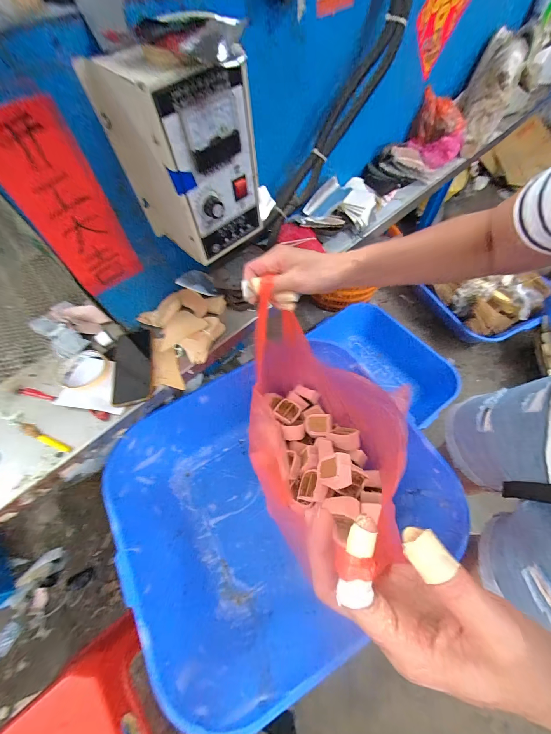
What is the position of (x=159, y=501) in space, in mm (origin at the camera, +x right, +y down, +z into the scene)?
(-255, 297, 603)

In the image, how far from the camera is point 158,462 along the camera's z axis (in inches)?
25.24

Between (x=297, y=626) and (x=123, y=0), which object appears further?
(x=297, y=626)

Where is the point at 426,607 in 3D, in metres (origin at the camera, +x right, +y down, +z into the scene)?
(0.090, 0.144, 0.163)

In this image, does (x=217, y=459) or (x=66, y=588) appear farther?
(x=66, y=588)

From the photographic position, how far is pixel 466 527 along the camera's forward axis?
490 mm

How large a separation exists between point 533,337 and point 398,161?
106.4 cm

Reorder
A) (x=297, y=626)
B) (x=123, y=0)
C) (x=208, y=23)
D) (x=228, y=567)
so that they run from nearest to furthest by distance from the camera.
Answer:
(x=208, y=23)
(x=123, y=0)
(x=297, y=626)
(x=228, y=567)

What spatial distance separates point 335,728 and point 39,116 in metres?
1.589

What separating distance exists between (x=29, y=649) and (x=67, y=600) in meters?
0.150

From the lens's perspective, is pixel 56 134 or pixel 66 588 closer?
pixel 56 134

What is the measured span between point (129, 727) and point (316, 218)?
1104mm

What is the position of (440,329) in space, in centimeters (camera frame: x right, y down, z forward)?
(83.7, -18.8, 138.4)

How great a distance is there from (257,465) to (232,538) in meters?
0.185

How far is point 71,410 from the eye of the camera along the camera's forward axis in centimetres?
50.8

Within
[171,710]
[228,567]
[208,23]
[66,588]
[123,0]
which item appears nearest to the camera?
[208,23]

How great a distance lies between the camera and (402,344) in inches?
52.64

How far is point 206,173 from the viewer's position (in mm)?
352

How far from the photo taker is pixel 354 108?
0.521 meters

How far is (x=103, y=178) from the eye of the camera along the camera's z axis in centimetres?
38.3

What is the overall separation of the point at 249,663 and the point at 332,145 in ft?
3.181

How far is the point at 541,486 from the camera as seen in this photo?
0.335 metres

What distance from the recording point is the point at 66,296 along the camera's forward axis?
676 millimetres
